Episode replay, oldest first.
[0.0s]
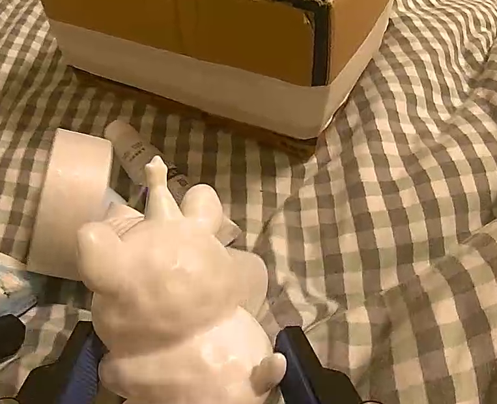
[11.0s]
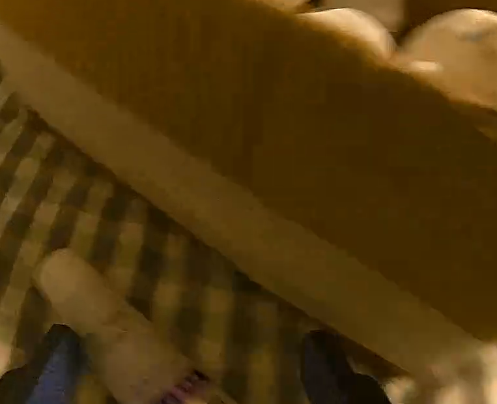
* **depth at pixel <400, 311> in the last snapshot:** 89 mm.
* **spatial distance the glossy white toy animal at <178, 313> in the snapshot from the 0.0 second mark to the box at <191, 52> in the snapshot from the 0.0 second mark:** 165 mm.
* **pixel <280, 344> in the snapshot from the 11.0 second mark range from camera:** 135 mm.
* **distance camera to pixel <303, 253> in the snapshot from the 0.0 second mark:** 204 mm.
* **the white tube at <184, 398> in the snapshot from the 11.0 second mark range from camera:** 110 mm.
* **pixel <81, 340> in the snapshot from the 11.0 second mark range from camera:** 113 mm.
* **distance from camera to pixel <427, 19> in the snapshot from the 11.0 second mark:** 199 mm.
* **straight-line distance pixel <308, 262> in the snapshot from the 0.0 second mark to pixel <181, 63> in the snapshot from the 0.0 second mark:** 136 mm.
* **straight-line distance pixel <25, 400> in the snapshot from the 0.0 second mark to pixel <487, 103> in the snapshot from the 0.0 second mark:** 292 mm.
